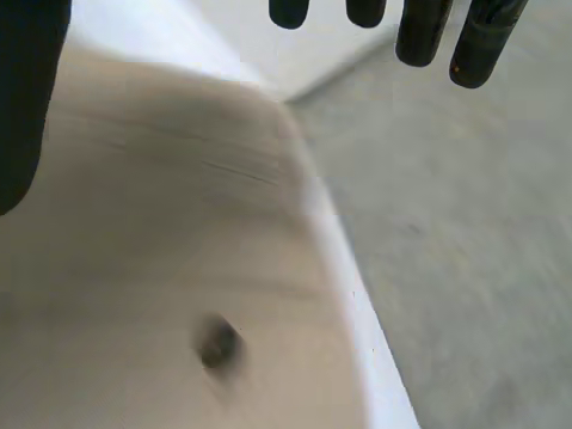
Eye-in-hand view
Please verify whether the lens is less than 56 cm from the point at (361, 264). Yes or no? No.
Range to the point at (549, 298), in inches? About 22.2 in.
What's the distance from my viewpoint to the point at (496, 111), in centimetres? About 68.1 cm.
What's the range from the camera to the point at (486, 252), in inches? About 24.4 in.
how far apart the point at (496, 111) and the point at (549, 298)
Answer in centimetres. About 27.4 cm.
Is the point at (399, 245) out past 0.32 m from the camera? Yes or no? Yes.
